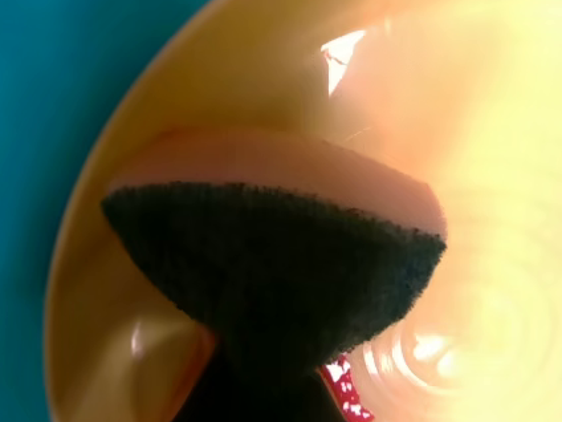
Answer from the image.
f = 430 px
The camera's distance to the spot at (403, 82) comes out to 3.6 in.
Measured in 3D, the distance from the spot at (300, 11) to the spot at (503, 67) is 1.8 in.
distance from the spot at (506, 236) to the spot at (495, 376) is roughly 1.6 in
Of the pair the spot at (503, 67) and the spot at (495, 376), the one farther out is the spot at (495, 376).
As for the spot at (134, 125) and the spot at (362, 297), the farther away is the spot at (134, 125).
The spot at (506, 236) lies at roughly 4.3 in from the camera.
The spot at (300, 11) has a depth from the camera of 3.3 in.
